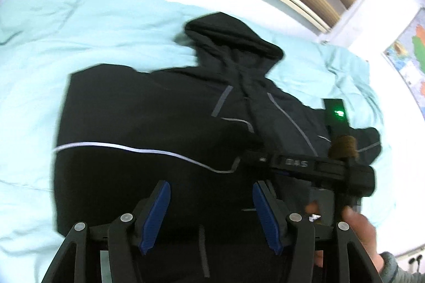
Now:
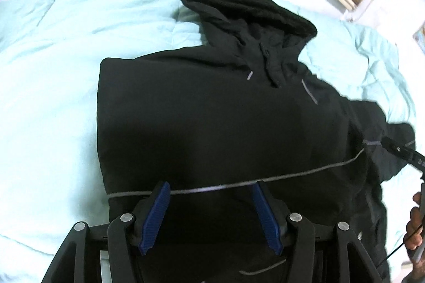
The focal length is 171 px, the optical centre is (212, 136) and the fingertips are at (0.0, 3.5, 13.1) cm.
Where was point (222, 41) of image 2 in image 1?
[210, 63]
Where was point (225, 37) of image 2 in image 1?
[212, 60]
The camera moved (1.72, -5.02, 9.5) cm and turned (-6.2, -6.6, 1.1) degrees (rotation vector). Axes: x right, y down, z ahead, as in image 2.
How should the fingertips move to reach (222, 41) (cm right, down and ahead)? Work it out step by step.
Match in image 1: (210, 63)
Lens distortion: too large to triangulate
Depth by eye ~ 24.1 cm
Right of the camera ~ 1.6 cm
Down from the camera ~ -15.0 cm
Offset = (right, down, depth) - fingertips = (1.6, -15.0, 24.1) - (0.0, 3.5, 13.1) = (1.6, -18.5, 11.0) cm
Between the fingers? no
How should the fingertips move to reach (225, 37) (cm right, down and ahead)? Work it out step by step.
Match in image 1: (212, 60)
Lens distortion: too large to triangulate
Depth by eye ~ 24.8 cm
Right of the camera ~ 2.3 cm
Down from the camera ~ -16.5 cm
Offset = (right, down, depth) - fingertips = (2.3, -16.5, 24.8) - (0.0, 3.5, 13.1) = (2.3, -20.0, 11.7) cm
Between the fingers? no
